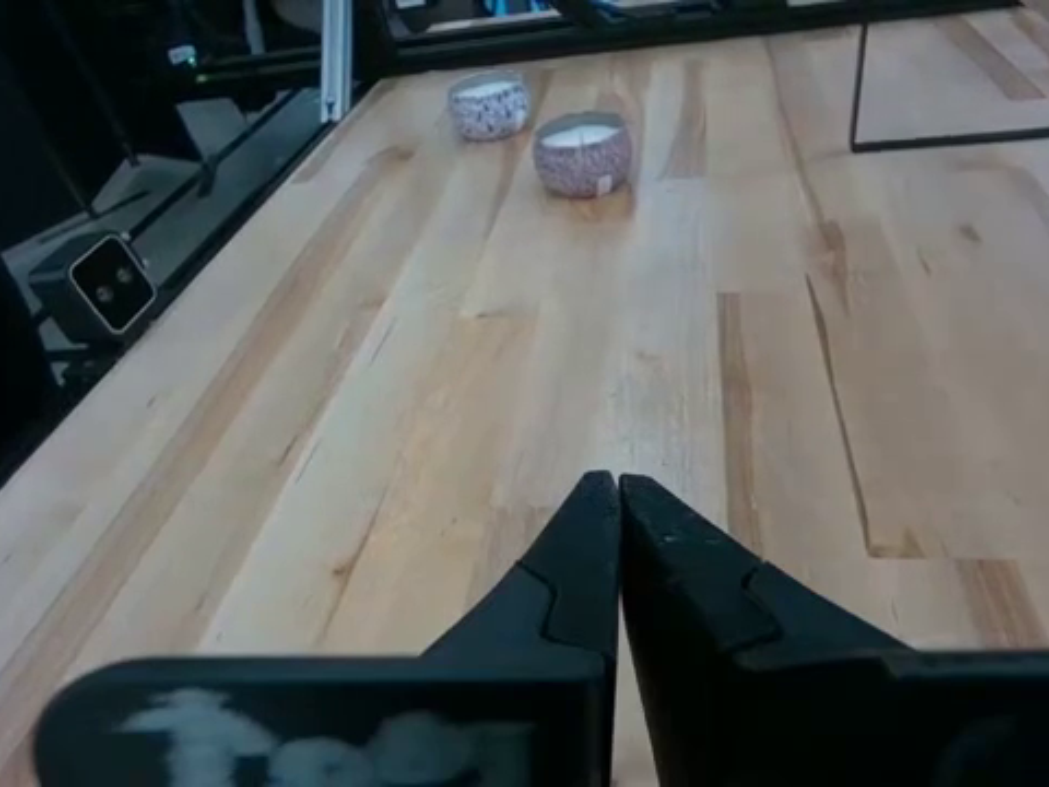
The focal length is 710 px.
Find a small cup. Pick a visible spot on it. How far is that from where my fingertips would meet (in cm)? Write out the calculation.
Where the fingertips would meet: pixel (630, 512), depth ≈ 10.9 cm
Small cup: pixel (490, 101), depth ≈ 52.8 cm
Forward = object depth - fingertip depth = 52.8 - 10.9 = 41.9 cm
Right of the fingertips ≈ -6.3 cm
Down from the fingertips ≈ -23.4 cm
Straight-line distance = sqrt(forward^2 + right^2 + down^2) = sqrt(41.9^2 + (-6.3)^2 + (-23.4)^2) = 48.4 cm
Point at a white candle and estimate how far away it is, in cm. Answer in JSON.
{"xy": [582, 134], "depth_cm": 44.3}
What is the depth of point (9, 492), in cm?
31.8
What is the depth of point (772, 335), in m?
0.321
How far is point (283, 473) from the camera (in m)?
0.301
